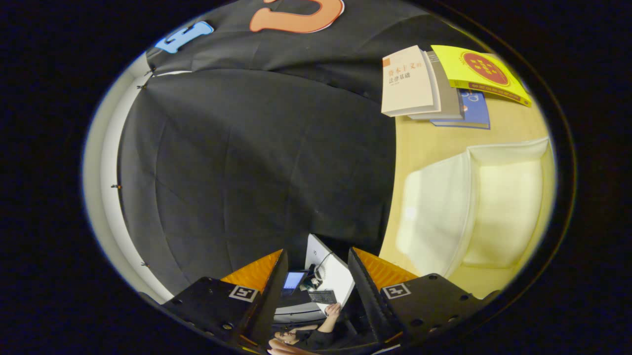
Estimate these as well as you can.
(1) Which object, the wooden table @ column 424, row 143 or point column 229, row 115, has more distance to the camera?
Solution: Farther: point column 229, row 115
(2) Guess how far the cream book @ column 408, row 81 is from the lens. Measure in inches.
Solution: 11.4 inches, roughly.
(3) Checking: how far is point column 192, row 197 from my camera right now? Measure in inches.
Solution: Close to 23.3 inches.
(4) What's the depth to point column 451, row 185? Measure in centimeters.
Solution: Depth: 30.2 centimeters.
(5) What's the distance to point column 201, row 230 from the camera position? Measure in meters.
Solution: Roughly 0.622 meters from the viewpoint.
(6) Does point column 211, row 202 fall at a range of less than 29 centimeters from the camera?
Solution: no
